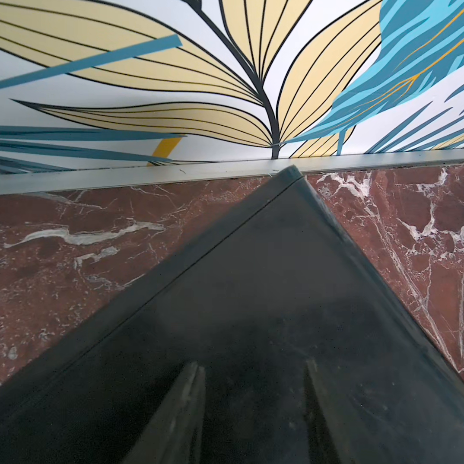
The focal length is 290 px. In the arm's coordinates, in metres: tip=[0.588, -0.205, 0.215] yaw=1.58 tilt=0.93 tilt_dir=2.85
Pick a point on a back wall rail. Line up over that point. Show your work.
Back wall rail: at (153, 171)
Going straight down, the gripper lands at: (240, 370)
Error right in the picture ≈ -0.038 m
Error up in the picture ≈ 0.176 m
Picture right, in the arm's axes = (cos(yaw), sin(yaw)) = (cos(1.58), sin(1.58)) = (-0.009, 1.000)
Picture up, in the arm's axes = (-sin(yaw), cos(yaw)) = (-1.000, -0.009)
Move = error right * picture right + error up * picture up = -0.038 * (-0.009, 1.000) + 0.176 * (-1.000, -0.009) = (-0.176, -0.040) m
Goal = tip + move = (0.588, -0.205) + (-0.176, -0.040) = (0.412, -0.245) m
Distance to move = sqrt((-0.176)^2 + (-0.040)^2) = 0.180 m
Already lined up (within 0.02 m)? 0.180 >= 0.02, so no
